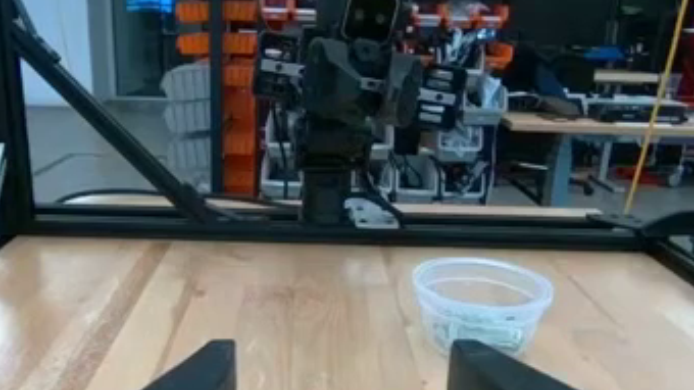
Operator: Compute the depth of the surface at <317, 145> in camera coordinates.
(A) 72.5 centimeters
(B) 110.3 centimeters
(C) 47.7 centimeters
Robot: (A)
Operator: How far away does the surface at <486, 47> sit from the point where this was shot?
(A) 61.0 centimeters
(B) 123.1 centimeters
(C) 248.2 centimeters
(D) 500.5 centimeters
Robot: (C)
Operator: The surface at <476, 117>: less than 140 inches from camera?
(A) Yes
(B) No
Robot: (A)
